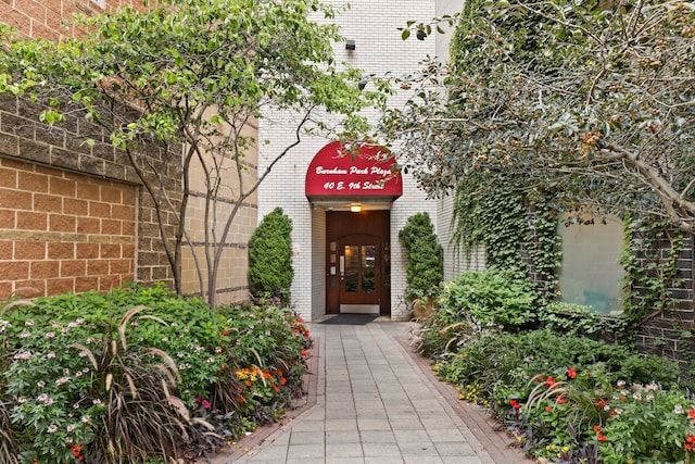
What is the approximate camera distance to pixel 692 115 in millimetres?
3354

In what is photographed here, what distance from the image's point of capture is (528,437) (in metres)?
4.29

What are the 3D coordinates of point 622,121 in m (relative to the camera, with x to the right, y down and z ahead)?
(1.89, -0.76, 3.42)

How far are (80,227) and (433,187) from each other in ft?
13.0

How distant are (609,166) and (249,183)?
8.38 m

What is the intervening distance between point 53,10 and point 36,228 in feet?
7.49

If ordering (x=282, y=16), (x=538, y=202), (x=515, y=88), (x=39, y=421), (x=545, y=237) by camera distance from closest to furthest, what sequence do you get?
(x=39, y=421) < (x=515, y=88) < (x=282, y=16) < (x=538, y=202) < (x=545, y=237)

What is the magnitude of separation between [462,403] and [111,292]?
13.9 ft

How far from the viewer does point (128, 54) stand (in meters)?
4.68

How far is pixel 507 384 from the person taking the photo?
17.3 feet

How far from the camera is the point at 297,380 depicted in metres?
5.99

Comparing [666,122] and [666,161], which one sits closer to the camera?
[666,122]

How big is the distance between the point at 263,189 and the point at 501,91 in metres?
9.16

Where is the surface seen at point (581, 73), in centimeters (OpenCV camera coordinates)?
(186, -126, 395)

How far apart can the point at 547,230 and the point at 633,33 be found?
461 centimetres

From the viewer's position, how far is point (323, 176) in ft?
38.4

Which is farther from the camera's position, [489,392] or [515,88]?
[489,392]

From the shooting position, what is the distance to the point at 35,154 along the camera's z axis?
4.82 meters

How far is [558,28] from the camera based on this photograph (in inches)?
147

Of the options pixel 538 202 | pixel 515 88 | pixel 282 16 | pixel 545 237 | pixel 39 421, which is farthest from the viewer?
pixel 545 237

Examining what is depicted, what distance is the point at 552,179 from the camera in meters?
4.79

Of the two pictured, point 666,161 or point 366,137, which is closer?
point 666,161

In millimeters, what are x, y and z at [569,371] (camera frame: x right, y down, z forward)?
(1987, 1244, 4445)
